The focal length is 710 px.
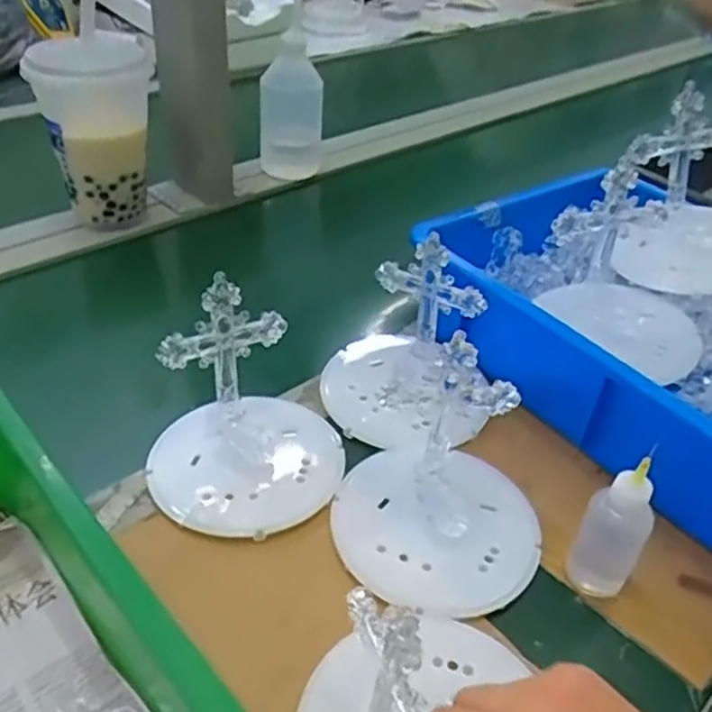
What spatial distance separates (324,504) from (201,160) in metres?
0.47

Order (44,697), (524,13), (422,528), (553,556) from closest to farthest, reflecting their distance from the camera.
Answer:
(44,697), (422,528), (553,556), (524,13)

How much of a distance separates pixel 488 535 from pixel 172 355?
22.7cm

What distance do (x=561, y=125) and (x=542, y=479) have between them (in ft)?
2.95

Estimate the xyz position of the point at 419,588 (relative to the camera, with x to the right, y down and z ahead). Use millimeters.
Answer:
(37, 136, 415)

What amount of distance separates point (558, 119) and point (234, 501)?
102.5 cm

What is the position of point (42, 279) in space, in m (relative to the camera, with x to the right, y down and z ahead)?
(-0.325, -0.079, 0.737)

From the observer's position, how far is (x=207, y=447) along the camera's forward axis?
48.0 centimetres

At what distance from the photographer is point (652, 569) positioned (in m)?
0.44

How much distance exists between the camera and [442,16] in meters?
1.73

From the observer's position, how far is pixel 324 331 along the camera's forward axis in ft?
3.32

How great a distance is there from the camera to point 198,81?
728 mm

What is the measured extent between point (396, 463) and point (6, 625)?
9.79 inches

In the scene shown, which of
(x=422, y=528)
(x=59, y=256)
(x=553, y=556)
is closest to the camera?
(x=422, y=528)

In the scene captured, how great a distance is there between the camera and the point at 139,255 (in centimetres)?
79.8

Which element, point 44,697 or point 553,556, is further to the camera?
point 553,556

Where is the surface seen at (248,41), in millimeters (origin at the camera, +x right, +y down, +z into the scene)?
(-184, -537, 1214)

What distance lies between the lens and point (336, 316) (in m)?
1.01

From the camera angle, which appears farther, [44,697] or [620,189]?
[620,189]

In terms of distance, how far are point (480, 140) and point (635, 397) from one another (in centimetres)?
79.3

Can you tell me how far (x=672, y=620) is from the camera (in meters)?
0.41

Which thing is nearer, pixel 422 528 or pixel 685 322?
pixel 422 528

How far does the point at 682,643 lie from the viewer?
1.316 feet
